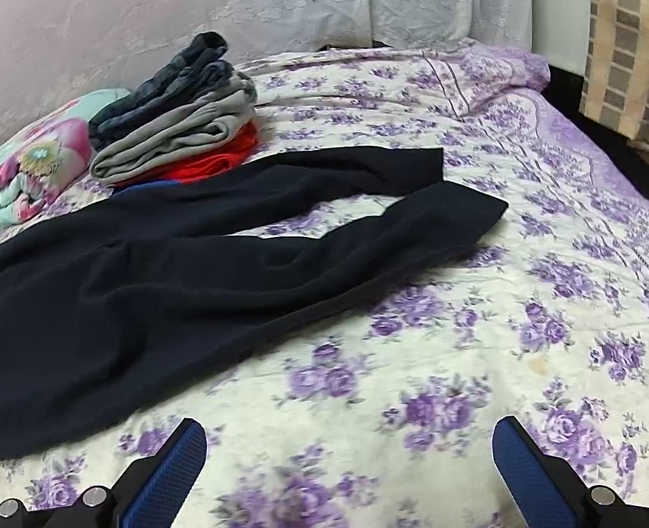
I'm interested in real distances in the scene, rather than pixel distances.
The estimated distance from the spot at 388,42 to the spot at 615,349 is 77.8 centimetres.
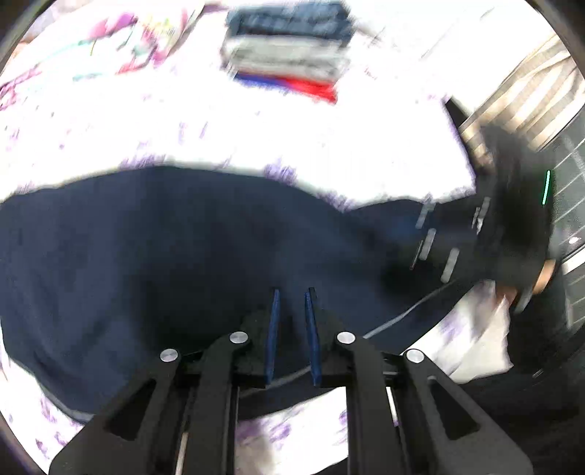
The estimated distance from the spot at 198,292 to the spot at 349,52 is 47.7 centimetres.
